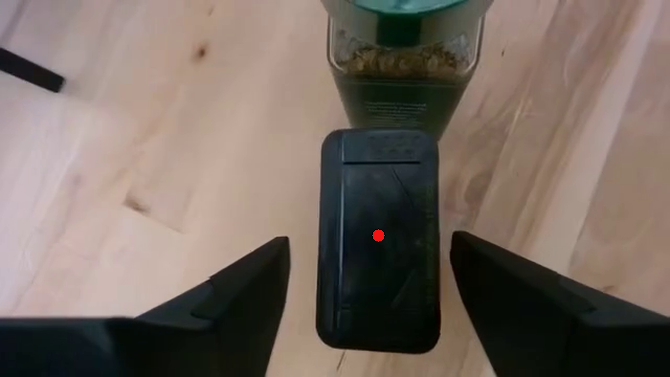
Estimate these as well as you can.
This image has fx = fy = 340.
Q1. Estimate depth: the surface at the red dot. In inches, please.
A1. 3

